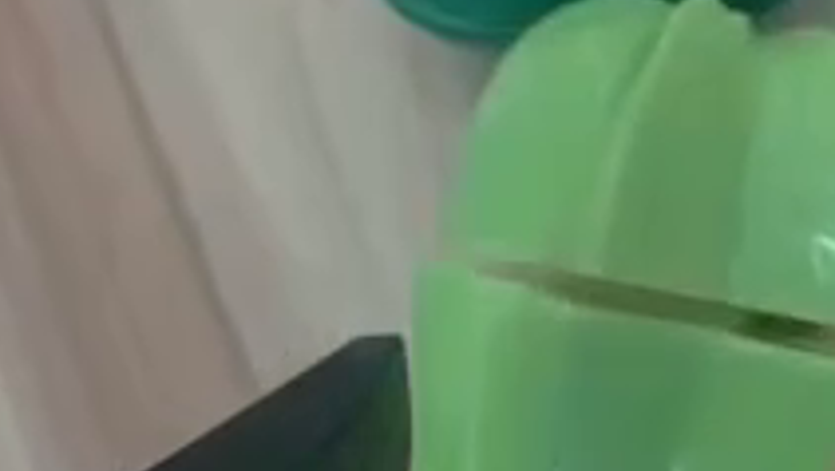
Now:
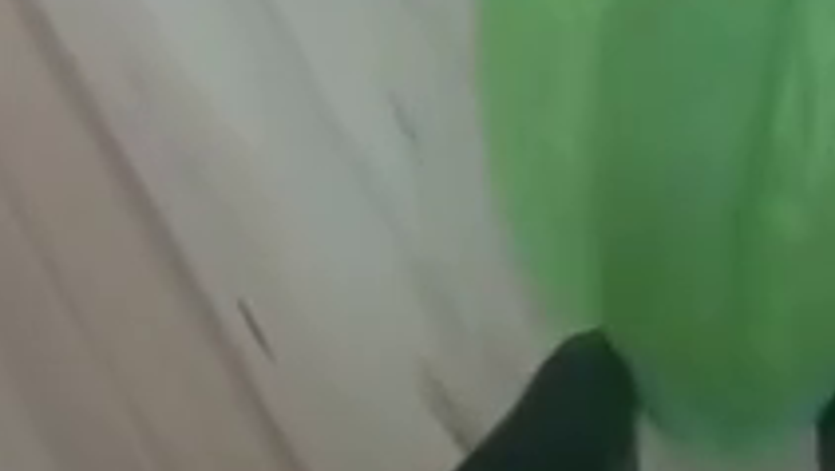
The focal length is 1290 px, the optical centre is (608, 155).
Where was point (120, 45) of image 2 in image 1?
[210, 173]
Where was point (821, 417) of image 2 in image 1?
on the gripper
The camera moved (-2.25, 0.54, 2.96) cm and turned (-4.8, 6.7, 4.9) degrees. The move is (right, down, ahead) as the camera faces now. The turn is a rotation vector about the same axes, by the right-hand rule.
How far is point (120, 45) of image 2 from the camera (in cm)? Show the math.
Match in image 1: (210, 173)
Lens distortion: small
With the camera's turn undone = (210, 173) rotated by (4.8, -6.7, -4.9) degrees = (36, 105)
Disparity in x = 36 - 120 = -84 px
Pixels from centre = 36 - 608 = -572 px
Depth = (focal length * move right - pixels from centre * move ahead) / disparity = (1290 * (-2.25) - (-572) * 2.96) / (-84) = (-2902.5 - (-1693.12)) / (-84) = -1209.38 / (-84) = 14.4 cm
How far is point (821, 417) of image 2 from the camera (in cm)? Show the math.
Match in image 1: it moves with the camera, so can't triangulate
Depth by eye ~ 10.5 cm
